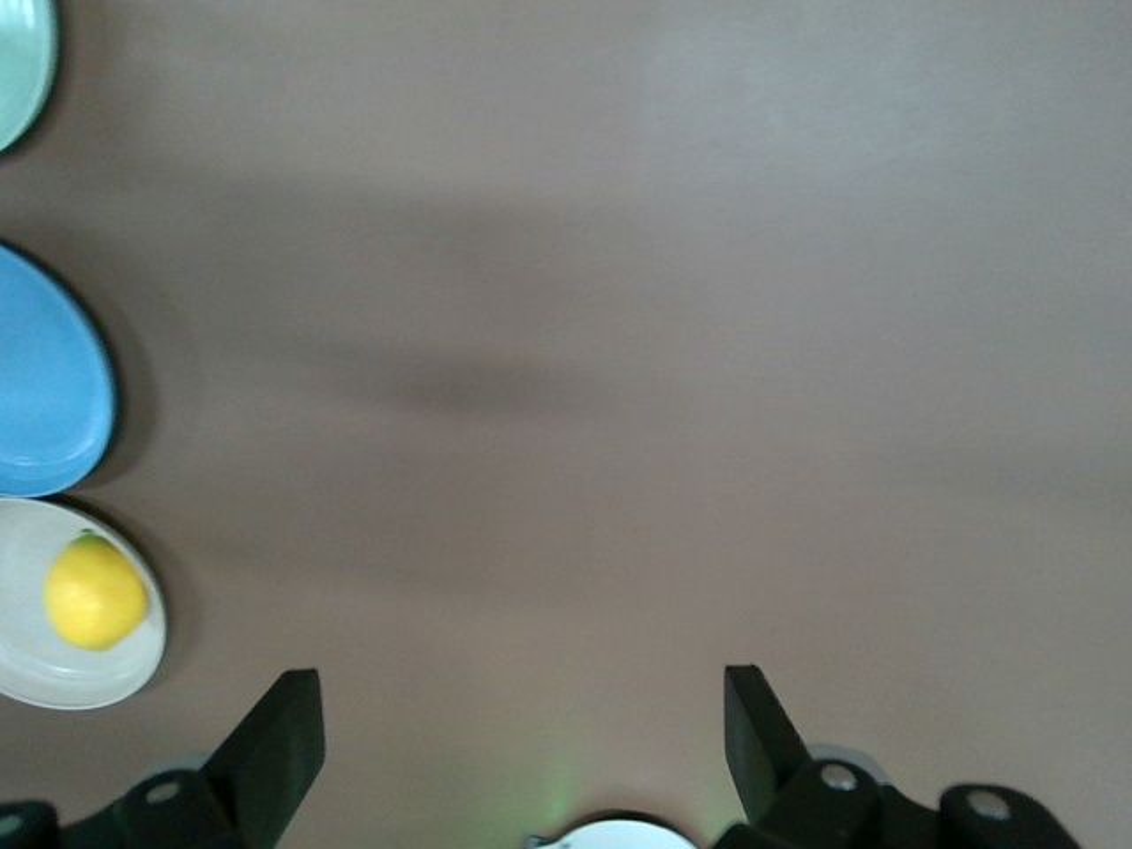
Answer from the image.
The breadth of the lemon is about 7.4 centimeters.
